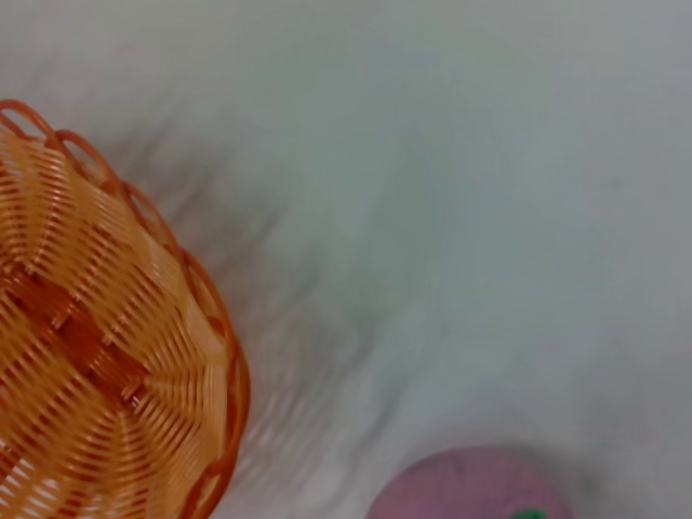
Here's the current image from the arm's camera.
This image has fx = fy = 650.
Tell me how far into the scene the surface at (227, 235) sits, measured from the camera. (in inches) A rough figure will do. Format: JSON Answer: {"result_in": 10}
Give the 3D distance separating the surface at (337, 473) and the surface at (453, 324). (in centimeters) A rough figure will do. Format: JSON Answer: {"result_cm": 7}
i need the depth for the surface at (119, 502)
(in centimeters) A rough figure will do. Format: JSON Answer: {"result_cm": 23}
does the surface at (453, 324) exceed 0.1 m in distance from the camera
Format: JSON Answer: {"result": true}
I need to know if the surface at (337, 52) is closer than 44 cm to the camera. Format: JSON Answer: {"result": true}
